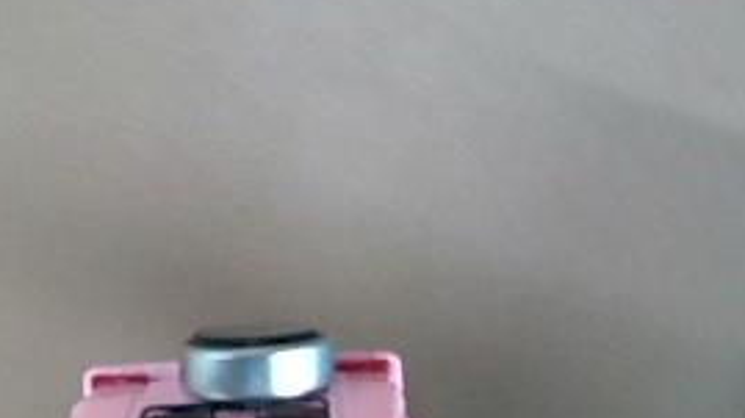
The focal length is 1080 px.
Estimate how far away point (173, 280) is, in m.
0.346
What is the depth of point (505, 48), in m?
0.331
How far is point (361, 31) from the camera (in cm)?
33.2
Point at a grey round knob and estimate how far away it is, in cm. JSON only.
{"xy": [231, 361], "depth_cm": 14.7}
